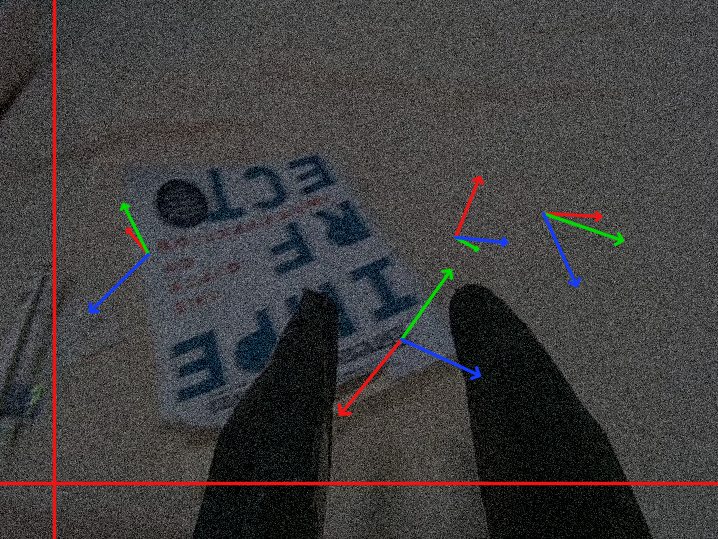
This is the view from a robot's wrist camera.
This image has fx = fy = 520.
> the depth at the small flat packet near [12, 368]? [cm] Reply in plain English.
Depth: 33.0 cm.
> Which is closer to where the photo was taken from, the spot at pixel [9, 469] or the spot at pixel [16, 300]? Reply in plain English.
The spot at pixel [9, 469], it seems.
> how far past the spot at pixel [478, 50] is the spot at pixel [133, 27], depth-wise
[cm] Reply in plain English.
Around 34.0 cm, I think.
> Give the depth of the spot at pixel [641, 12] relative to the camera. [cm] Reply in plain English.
40.8 cm, roughly.
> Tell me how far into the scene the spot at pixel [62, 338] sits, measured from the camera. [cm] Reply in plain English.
Looks like 35.2 cm.
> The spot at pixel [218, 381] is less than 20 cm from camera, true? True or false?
False
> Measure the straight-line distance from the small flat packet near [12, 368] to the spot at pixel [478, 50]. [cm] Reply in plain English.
Somewhere around 42.6 cm.
